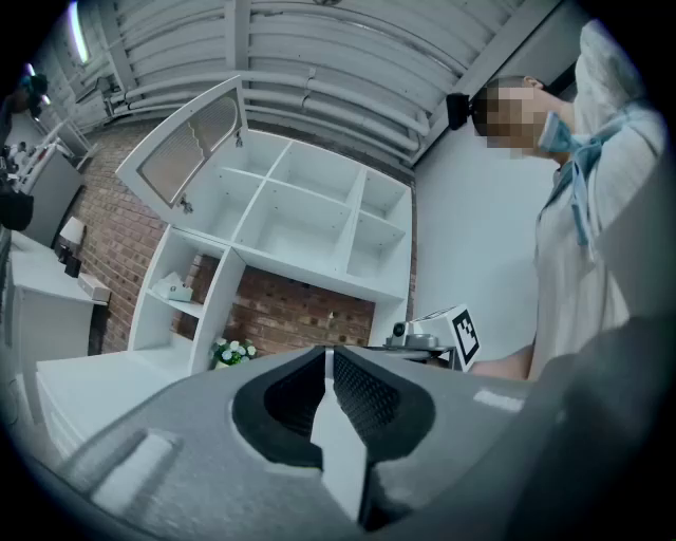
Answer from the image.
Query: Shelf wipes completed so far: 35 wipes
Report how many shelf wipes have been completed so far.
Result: 35 wipes
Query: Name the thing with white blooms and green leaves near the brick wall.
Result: A bunch of flowers
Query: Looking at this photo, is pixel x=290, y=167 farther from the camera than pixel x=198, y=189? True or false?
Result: True
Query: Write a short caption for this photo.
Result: Gripper facing white shelving in a brick-walled room
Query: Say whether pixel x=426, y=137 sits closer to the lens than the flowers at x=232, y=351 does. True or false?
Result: False
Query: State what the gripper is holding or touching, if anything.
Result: The gripper doesn't appear to be holding anything; its jaws look closed together.
